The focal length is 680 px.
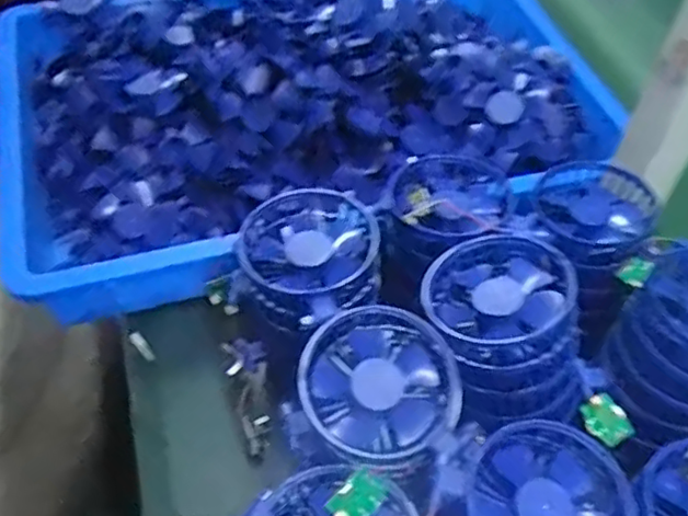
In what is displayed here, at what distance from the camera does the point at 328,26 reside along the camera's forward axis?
628 millimetres

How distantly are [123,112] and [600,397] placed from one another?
1.523 feet

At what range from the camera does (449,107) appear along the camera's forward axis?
62.4cm

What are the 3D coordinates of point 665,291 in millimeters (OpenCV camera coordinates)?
(219, 23, 446)

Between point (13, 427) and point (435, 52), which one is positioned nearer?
point (435, 52)

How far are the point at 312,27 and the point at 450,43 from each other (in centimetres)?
13.6

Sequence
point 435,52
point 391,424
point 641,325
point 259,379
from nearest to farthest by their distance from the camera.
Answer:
1. point 391,424
2. point 641,325
3. point 259,379
4. point 435,52

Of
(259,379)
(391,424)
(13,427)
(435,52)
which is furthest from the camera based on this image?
(13,427)

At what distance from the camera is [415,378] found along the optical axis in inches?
15.30

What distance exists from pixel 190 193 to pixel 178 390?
16.8 centimetres

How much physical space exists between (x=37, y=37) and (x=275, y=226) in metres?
0.365

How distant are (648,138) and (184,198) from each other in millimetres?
379

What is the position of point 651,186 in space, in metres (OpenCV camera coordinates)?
(0.229, -0.053, 0.491)

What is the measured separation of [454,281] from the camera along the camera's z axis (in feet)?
1.439

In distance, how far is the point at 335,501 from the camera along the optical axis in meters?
0.371

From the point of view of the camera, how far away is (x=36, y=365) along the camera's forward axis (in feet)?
3.166

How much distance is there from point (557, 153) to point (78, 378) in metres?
0.751

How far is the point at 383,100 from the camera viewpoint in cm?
63.1

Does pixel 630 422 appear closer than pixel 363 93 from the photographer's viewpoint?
Yes

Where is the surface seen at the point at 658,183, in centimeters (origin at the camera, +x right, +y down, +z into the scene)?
(23.5, -5.6, 49.1)

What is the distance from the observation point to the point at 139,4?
679mm

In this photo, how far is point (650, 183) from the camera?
49.1 cm

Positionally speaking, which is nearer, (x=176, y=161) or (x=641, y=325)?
(x=641, y=325)
